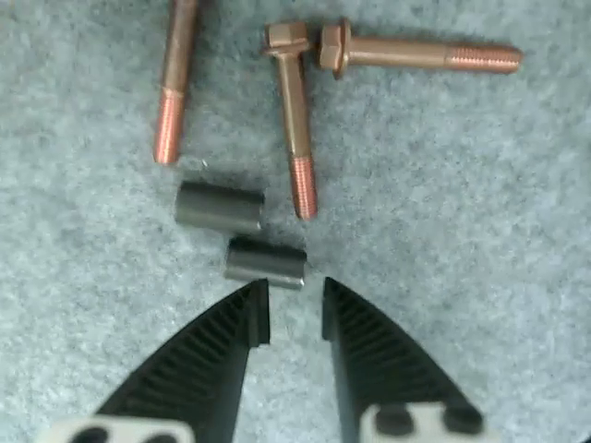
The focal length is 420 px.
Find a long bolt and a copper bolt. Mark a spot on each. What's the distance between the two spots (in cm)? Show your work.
Long bolt: pixel (169, 129), depth ≈ 16.0 cm
Copper bolt: pixel (288, 41), depth ≈ 14.3 cm
Gap across the image ≈ 5.3 cm
Depth gap = 16.0 - 14.3 = 1.7 cm
Distance = √(gap across the image² + depth gap²) = √(5.3² + 1.7²) = 5.6 cm
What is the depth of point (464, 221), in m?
0.184
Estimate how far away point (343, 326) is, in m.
0.111
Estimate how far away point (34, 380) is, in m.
0.218
